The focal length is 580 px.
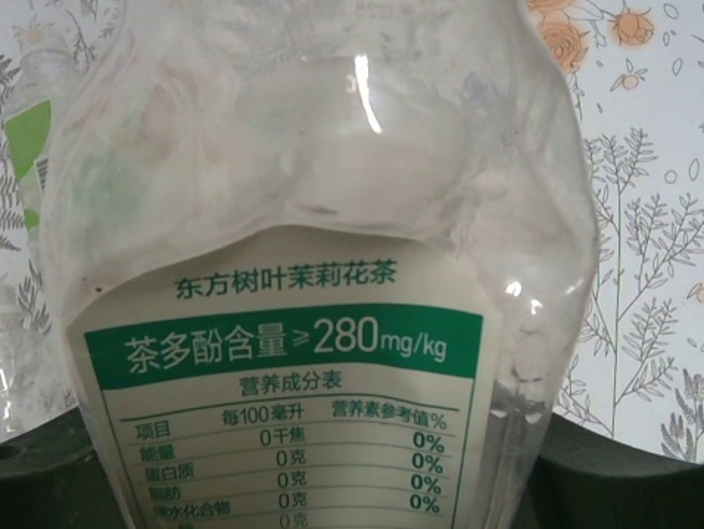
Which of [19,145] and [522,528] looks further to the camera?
[19,145]

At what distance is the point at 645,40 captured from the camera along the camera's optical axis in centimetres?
32.1

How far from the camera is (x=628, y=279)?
30.9cm

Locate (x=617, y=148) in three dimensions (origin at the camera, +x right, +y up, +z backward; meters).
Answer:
(0.141, 0.062, -0.318)

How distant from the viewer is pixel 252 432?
0.207 feet

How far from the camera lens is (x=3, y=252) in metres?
0.395

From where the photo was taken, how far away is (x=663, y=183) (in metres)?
0.311

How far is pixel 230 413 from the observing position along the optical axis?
0.204 feet

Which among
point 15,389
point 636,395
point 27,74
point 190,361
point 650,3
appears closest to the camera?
point 190,361

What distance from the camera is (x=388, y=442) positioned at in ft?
0.214

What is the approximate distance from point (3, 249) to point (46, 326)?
6.8cm

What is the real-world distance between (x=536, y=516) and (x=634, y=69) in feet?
1.030

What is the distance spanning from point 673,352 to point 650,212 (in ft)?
0.238

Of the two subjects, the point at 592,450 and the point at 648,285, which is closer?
the point at 592,450

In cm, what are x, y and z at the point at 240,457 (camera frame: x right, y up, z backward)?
(-1.3, -2.2, -6.5)

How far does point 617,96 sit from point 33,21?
40.2cm

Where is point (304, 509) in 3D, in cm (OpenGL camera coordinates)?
(-0.6, -2.9, -6.7)

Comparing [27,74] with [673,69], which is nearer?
[673,69]

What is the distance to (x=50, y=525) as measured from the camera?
6.1cm

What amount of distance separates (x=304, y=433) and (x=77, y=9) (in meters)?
0.444

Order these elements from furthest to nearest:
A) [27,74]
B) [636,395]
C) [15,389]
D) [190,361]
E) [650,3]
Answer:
1. [27,74]
2. [15,389]
3. [650,3]
4. [636,395]
5. [190,361]

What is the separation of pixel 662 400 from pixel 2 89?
0.476 metres

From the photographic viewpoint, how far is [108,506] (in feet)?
0.246
